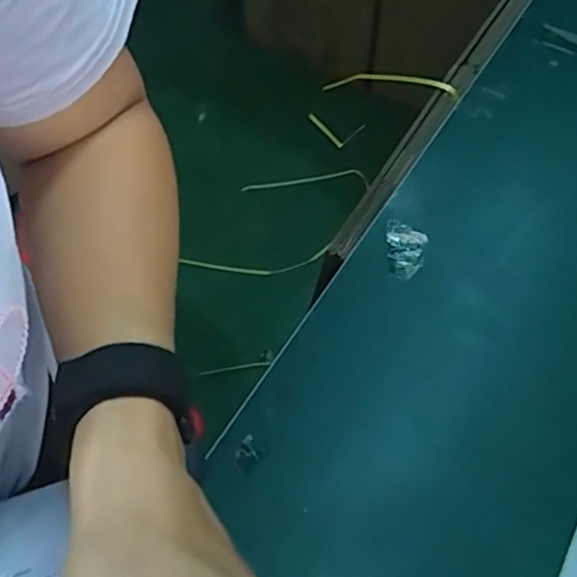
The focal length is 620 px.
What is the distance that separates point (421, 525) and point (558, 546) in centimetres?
12.4

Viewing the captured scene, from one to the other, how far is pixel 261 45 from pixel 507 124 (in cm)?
124.5

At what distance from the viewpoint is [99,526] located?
7.72 inches

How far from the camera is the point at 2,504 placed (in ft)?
0.967

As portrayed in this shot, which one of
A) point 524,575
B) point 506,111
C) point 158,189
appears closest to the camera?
point 158,189

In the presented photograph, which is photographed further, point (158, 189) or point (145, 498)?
point (158, 189)

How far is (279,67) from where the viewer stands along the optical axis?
1970 mm

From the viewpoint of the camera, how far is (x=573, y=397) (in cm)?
61.4

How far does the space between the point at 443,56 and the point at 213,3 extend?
858 mm

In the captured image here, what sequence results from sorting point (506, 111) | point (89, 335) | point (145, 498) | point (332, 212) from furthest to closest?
point (332, 212)
point (506, 111)
point (89, 335)
point (145, 498)

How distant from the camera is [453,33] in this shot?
1.646 meters

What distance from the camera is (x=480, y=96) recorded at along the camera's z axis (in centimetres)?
83.3

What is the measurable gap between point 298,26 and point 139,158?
1646 mm

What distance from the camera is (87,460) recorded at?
8.49 inches

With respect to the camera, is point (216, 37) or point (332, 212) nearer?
point (332, 212)

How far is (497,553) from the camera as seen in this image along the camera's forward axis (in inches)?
22.22

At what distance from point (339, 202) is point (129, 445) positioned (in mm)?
1548

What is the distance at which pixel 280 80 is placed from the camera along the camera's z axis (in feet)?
6.625

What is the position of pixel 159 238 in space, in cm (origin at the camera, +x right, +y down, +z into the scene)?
(-6.4, -2.5, 30.4)

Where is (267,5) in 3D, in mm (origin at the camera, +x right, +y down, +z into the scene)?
(-64, -850, 1852)

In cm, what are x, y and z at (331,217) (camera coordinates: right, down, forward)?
(11.8, -19.6, 170.5)

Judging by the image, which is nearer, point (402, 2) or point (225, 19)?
point (402, 2)

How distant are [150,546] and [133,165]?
0.194m
